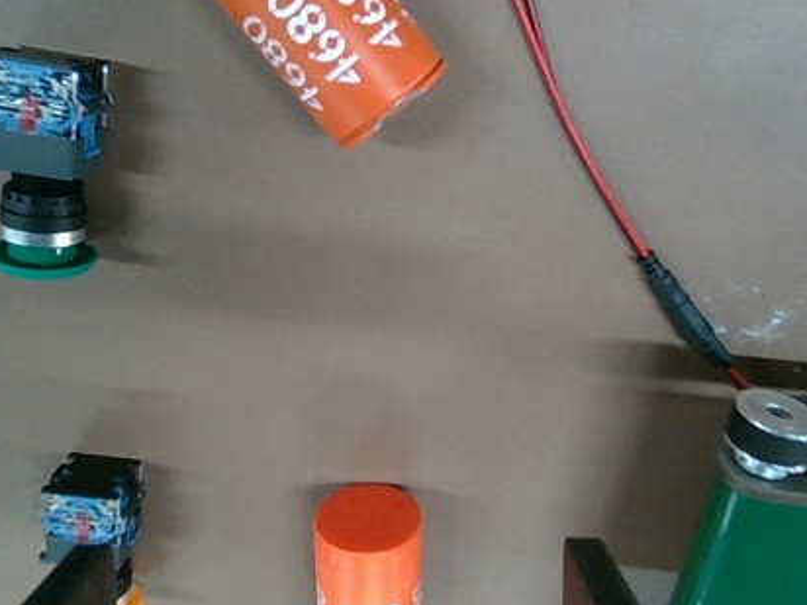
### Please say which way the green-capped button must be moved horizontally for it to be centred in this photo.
right

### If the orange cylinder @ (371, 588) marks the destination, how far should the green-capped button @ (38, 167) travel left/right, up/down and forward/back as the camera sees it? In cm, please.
right by 11.3, down by 16.4, forward by 4.7

